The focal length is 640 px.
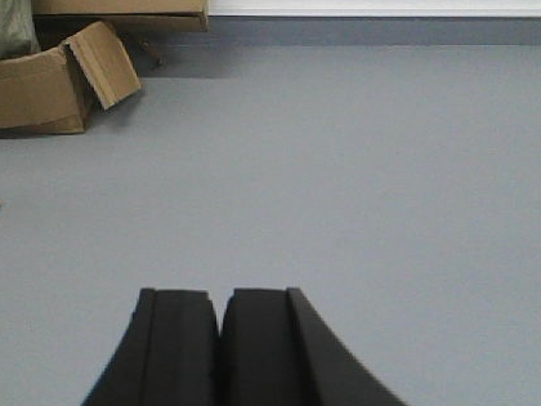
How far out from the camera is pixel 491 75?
6.846 ft

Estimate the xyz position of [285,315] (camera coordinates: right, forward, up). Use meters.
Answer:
(0.003, 0.129, -0.022)

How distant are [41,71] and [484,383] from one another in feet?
4.07

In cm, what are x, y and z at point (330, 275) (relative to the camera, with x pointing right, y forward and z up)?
(12.7, 139.2, -15.4)

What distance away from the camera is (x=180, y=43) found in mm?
2206

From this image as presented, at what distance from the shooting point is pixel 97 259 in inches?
55.02

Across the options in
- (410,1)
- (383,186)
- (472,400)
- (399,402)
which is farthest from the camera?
(410,1)

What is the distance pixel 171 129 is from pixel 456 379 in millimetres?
1001

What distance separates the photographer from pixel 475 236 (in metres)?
1.50

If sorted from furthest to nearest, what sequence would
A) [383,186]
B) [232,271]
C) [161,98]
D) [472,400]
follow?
1. [161,98]
2. [383,186]
3. [232,271]
4. [472,400]

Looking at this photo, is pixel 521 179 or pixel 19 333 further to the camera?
pixel 521 179

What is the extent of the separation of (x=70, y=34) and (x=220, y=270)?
3.001 ft

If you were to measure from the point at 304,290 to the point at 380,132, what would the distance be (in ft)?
2.29

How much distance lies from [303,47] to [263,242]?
998mm

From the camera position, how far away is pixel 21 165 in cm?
164.7

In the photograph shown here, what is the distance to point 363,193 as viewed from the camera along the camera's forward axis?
1608mm

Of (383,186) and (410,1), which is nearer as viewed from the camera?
(383,186)

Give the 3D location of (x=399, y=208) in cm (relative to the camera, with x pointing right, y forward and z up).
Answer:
(30.9, 157.0, -1.1)

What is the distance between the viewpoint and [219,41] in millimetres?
2210

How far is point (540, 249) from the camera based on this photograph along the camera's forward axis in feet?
4.87

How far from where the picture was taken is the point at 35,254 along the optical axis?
4.604ft

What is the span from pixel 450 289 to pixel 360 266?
0.19 metres
